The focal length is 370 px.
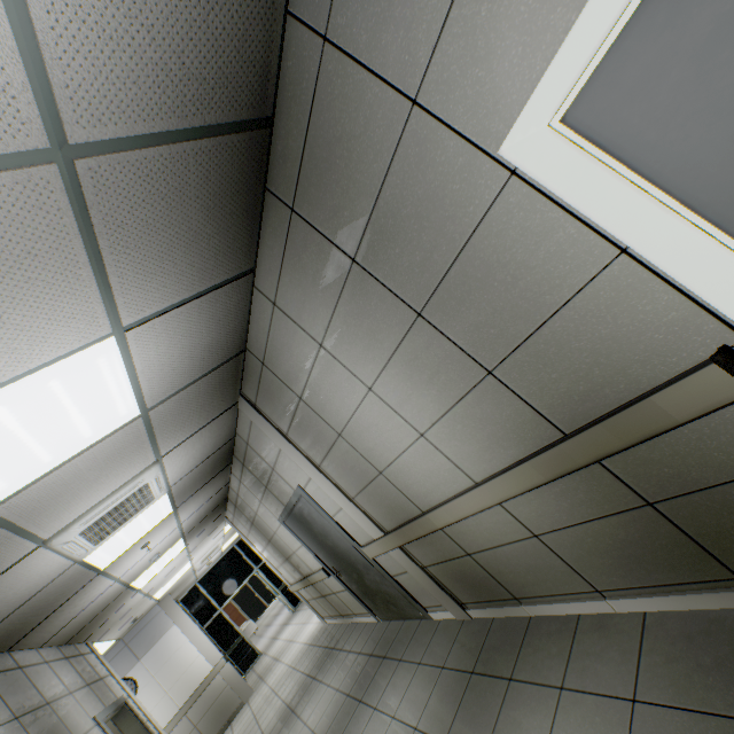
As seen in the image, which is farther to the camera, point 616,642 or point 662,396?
point 616,642

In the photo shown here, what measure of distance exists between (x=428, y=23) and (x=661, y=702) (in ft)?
10.2

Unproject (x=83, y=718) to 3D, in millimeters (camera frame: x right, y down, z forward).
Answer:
(-3302, 4089, 4270)

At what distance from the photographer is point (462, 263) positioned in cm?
170

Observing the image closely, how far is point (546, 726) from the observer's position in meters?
2.15

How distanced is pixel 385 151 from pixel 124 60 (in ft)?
3.24

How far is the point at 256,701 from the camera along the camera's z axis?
830 cm

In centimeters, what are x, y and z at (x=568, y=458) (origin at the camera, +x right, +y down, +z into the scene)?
(102, 46, 187)

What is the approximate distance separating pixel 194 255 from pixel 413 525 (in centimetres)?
273

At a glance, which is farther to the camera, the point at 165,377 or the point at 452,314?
the point at 165,377

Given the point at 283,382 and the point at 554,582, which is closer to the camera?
the point at 554,582

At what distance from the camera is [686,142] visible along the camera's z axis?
3.50 ft

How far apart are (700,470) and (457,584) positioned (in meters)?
2.55

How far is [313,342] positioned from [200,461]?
2.83 m

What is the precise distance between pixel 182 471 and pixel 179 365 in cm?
218

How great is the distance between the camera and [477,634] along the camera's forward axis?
10.9 feet

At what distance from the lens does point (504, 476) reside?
7.27 ft

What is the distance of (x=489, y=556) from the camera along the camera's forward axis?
288 cm

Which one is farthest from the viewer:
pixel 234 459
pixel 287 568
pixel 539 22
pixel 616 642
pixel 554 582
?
pixel 287 568

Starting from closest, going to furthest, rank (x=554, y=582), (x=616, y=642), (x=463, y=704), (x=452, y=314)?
(x=452, y=314)
(x=616, y=642)
(x=554, y=582)
(x=463, y=704)

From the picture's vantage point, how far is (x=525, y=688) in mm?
2463

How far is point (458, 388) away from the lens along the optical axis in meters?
2.13

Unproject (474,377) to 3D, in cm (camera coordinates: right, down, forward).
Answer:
(59, 6, 202)
